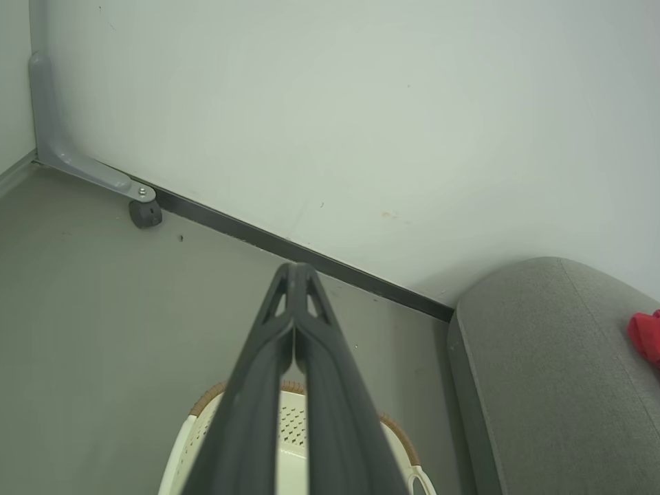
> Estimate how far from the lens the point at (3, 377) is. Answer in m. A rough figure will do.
Approximately 0.35 m.
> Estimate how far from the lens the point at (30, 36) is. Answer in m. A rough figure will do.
Approximately 0.38 m.
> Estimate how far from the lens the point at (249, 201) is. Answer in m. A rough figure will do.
Approximately 0.63 m.
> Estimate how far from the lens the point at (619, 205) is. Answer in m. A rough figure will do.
Approximately 0.61 m.
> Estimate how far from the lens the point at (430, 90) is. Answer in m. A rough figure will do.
Approximately 0.49 m.
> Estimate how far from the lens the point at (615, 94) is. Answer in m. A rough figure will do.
Approximately 0.48 m.
